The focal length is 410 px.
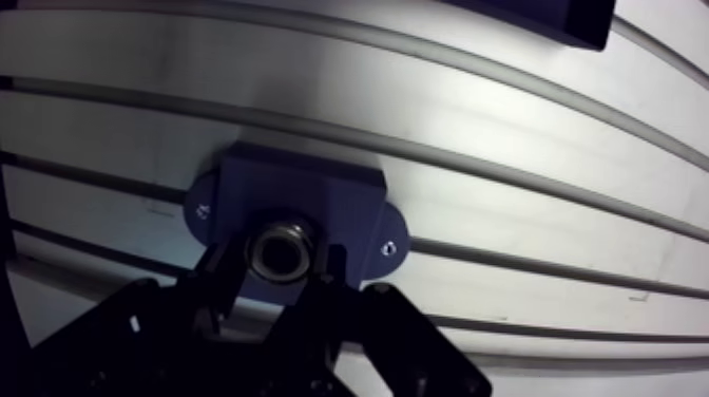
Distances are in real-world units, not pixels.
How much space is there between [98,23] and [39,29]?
0.045 metres

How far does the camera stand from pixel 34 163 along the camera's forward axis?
0.653ft

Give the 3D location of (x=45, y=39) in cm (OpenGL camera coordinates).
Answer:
(-17.0, 9.5, -16.3)

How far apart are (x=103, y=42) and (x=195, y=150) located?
0.259 feet

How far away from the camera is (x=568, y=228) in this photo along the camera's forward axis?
21.5cm

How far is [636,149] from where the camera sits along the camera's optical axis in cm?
19.4

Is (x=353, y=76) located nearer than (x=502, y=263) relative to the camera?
Yes

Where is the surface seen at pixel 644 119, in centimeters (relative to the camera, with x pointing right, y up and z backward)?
(17.1, 5.2, -18.6)

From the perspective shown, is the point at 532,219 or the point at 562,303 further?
the point at 562,303

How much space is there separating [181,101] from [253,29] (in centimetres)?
5.3

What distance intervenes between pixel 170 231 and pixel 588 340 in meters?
0.300

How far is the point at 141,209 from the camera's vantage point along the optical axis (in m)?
0.209

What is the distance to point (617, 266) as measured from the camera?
0.749 feet

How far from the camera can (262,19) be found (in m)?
0.172

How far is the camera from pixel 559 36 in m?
0.150

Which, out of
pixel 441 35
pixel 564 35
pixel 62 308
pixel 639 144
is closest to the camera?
pixel 564 35

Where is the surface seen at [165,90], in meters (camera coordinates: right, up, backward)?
(-0.092, 0.059, -0.180)

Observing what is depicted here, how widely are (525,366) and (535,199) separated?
131 millimetres

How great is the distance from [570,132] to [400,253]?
4.46 inches

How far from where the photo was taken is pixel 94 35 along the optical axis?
0.544 ft

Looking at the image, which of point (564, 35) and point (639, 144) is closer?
point (564, 35)

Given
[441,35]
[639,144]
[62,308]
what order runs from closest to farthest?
[441,35]
[639,144]
[62,308]

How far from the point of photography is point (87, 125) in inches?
7.32
